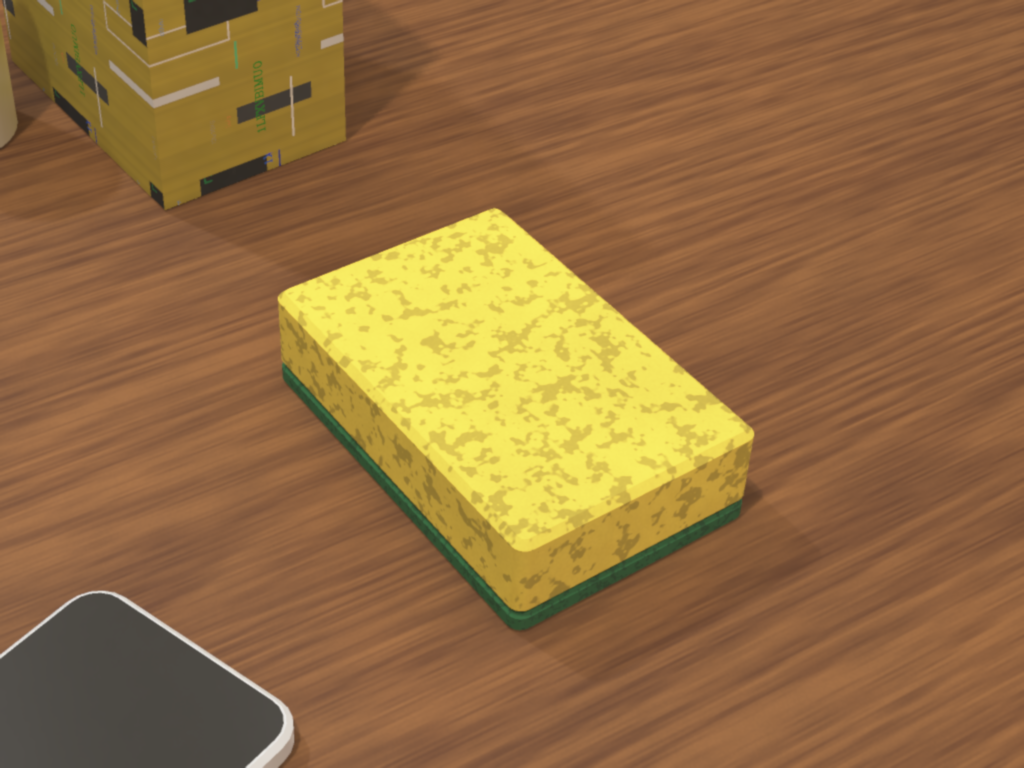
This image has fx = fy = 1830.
The camera is separated from the sponge at <513, 414> by 45.7 centimetres.
Looking through the camera, point <403, 363> is about 47.0 centimetres away.
The picture puts point <805, 240> at a depth of 56.7 centimetres.
